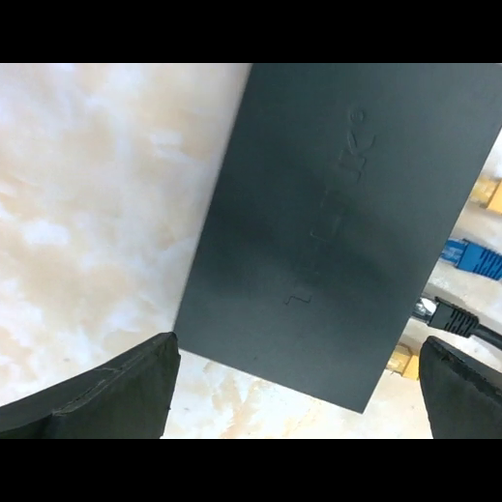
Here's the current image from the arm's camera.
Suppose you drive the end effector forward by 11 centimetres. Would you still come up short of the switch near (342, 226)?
nope
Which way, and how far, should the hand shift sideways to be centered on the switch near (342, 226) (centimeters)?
2.0 centimetres right
